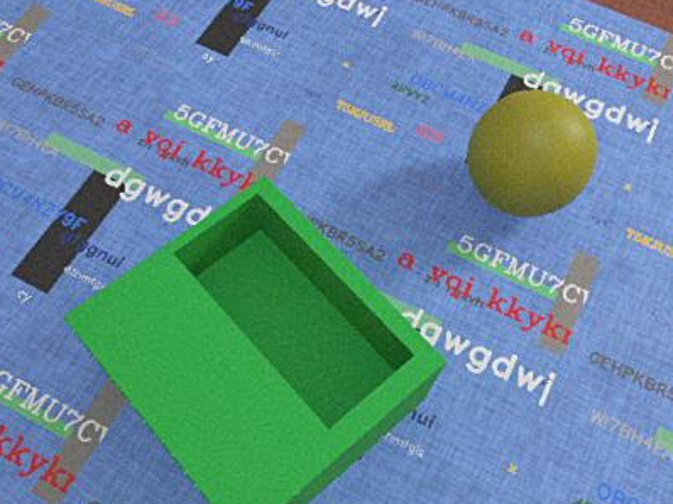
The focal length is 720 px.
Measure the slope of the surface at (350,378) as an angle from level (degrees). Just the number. 0
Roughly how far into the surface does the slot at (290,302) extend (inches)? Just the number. 1.4
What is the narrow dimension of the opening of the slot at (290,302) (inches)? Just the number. 1.9
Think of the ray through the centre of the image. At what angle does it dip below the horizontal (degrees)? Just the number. 62
